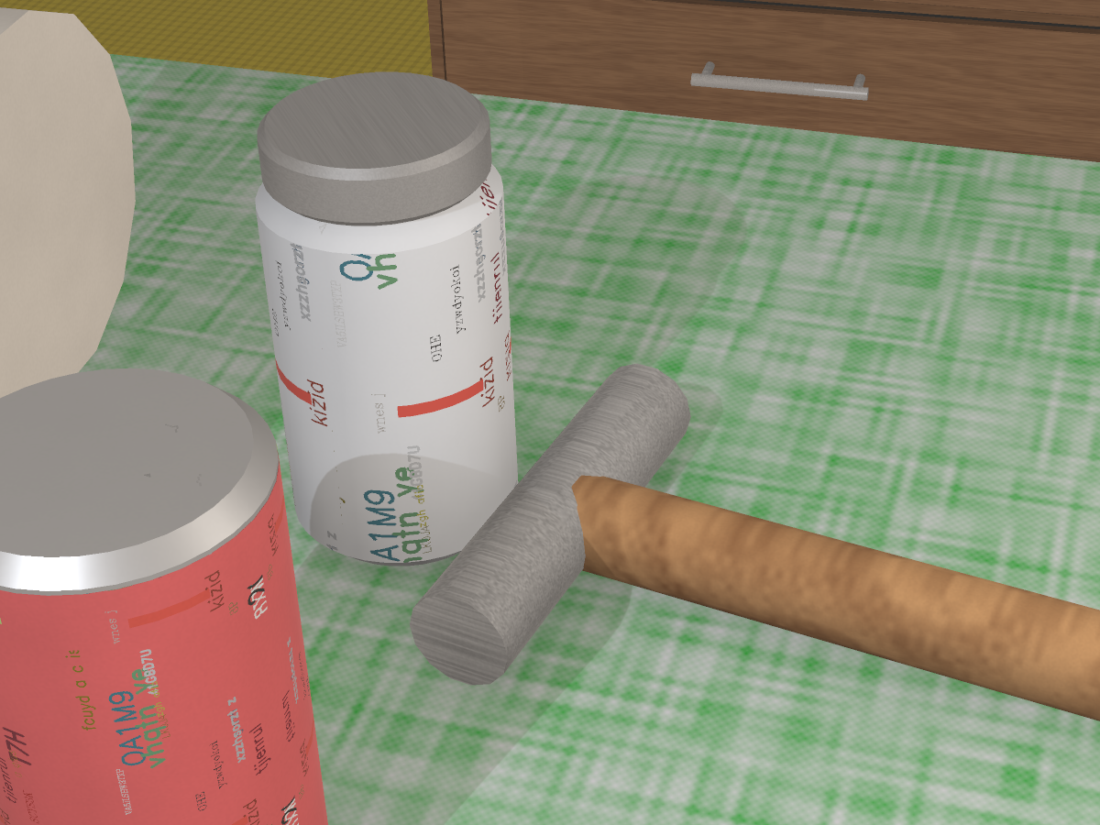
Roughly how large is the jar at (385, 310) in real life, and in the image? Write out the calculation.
Actual size ≈ 12.6 cm
Endpoints: (373, 72), (398, 565)
Size in the image = sqrt((398 - 373)^2 + (565 - 72)^2) = 494 px
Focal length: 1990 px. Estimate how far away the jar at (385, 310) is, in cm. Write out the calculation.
Distance = focal length * actual size / size in the image = 1990 * 12.6 / 494 = 50.8 cm
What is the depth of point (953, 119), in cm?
171.3
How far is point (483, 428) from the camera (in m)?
0.51
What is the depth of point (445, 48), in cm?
180.2
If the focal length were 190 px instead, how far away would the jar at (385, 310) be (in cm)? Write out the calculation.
Distance = focal length * actual size / size in the image = 190 * 12.6 / 494 = 4.8 cm
